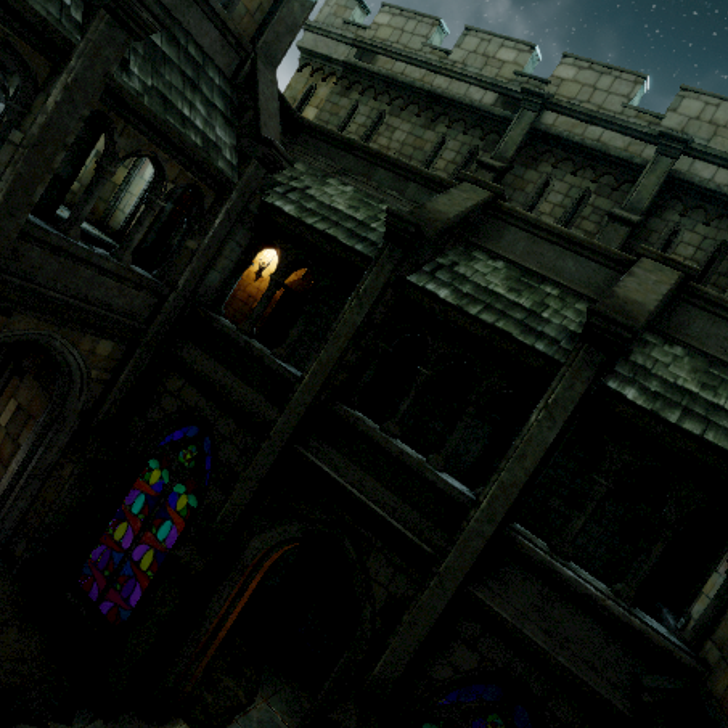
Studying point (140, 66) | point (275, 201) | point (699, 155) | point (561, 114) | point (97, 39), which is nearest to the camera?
point (97, 39)

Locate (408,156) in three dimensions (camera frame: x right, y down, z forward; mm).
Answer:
(1308, -5735, 14494)

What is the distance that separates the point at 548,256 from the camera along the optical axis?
907 centimetres

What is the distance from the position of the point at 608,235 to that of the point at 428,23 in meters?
8.53

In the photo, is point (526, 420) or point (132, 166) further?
point (132, 166)

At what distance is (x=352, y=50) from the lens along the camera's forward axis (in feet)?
52.0

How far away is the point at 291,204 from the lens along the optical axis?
9.95 m

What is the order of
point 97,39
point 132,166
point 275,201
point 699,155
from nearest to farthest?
point 97,39 < point 275,201 < point 699,155 < point 132,166

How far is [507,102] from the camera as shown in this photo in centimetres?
1340

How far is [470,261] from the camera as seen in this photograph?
9.12 m

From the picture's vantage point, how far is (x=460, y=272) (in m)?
8.85

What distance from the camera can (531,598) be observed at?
22.0 ft

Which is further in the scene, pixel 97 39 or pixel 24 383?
pixel 24 383

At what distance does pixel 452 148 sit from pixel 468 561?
11122 millimetres

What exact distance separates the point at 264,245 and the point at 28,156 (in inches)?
162

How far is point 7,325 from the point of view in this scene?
8064mm

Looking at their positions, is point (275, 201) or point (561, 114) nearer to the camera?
point (275, 201)

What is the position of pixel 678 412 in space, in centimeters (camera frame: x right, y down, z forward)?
(429, 66, 674)

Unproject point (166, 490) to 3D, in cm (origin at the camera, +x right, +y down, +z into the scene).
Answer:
(-365, 239, 972)

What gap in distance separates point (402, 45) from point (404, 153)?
3314 millimetres

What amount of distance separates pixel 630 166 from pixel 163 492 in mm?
12346

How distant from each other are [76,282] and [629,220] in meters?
10.8

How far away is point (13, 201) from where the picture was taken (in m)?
7.10
